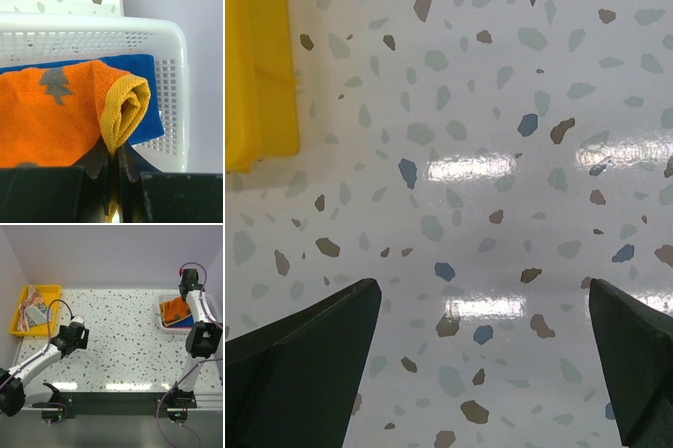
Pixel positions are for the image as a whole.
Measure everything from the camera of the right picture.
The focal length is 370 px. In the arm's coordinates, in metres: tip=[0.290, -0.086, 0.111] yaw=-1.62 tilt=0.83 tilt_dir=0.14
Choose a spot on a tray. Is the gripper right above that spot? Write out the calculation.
Tray: pixel (254, 93)
Spot straight below the gripper: (518, 259)
Offset right in the image: about -0.149 m
Offset up in the image: about 0.101 m
Image right, in the arm's axes = (cos(yaw), sin(yaw)) = (cos(-1.62), sin(-1.62)) = (-0.049, -0.999)
Image up, in the arm's axes = (-sin(yaw), cos(yaw)) = (0.999, -0.049)
Move = offset right * image right + offset up * image up = -0.149 * (-0.049, -0.999) + 0.101 * (0.999, -0.049) = (0.108, 0.144) m
Goal = tip + move = (0.290, -0.086) + (0.108, 0.144) = (0.398, 0.058) m
Length of the move = sqrt(0.108^2 + 0.144^2) = 0.180 m
Lined up (within 0.02 m)? 0.180 >= 0.02, so no
